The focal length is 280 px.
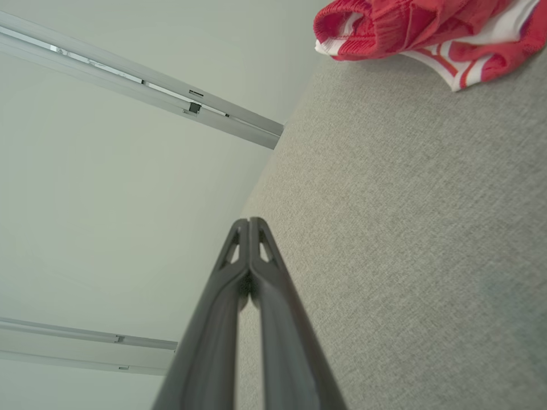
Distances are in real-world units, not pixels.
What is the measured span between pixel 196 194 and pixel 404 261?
721 millimetres

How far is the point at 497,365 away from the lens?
0.128 m

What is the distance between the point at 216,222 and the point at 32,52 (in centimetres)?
63.4

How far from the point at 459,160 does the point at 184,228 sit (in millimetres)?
822

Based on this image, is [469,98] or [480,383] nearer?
[480,383]

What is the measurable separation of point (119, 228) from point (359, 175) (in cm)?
82.7

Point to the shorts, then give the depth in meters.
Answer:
(422, 28), 0.161 meters

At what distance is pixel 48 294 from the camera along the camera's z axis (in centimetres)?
92.0

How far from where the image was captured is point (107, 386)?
3.180 feet

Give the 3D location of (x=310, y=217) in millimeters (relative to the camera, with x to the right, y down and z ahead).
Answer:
(34, 12, 271)

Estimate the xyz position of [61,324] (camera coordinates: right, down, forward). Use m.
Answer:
(-0.846, 0.483, 1.015)

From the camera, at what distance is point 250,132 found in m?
0.754

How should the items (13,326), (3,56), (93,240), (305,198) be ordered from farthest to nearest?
1. (13,326)
2. (93,240)
3. (3,56)
4. (305,198)

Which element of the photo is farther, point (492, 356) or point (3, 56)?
point (3, 56)

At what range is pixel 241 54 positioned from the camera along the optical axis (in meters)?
0.648

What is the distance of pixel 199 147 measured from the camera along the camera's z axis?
2.456 feet

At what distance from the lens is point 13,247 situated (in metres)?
0.789

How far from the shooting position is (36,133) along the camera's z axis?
635mm
